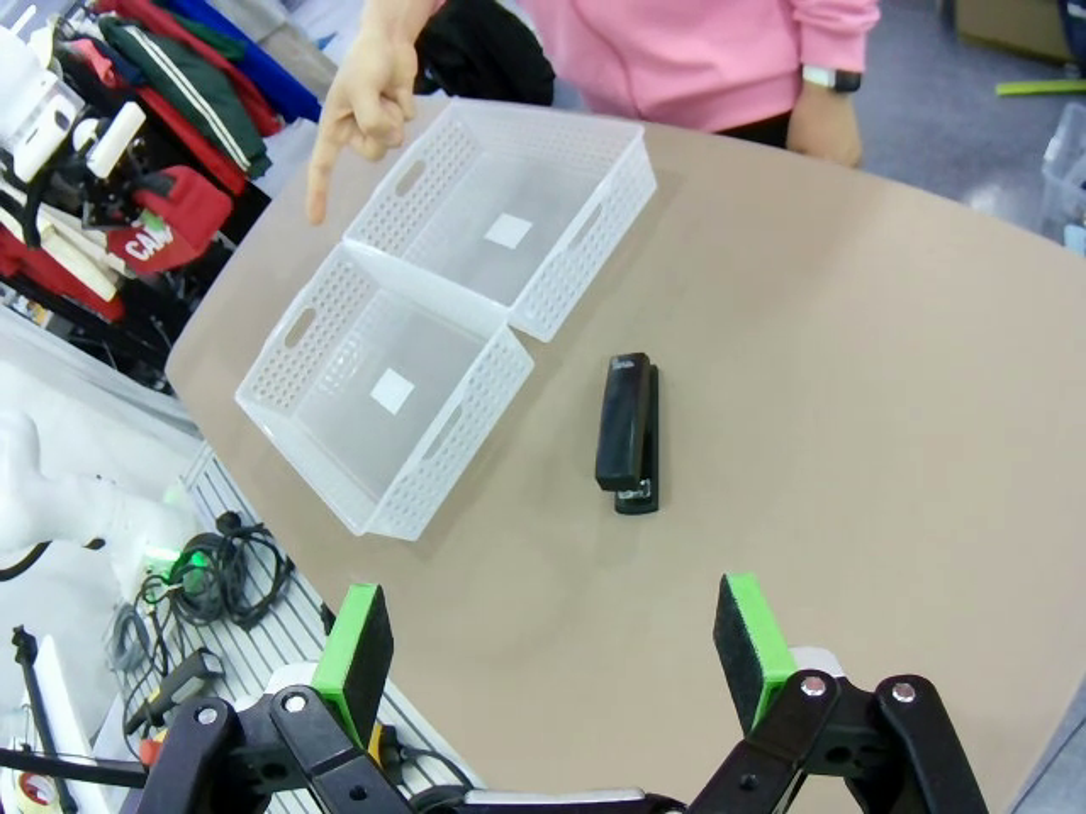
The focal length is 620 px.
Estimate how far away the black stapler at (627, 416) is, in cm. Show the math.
Actual size ≈ 11.7 cm
Opposite edges: (627, 355), (627, 512)
Size in pixels = 512 − 355 = 157 px
Depth = focal length × actual size ÷ size in pixels = 620 × 11.7 ÷ 157 = 46.2 cm
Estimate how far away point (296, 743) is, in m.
0.083
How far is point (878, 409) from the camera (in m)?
0.393
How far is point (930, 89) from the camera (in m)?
1.456
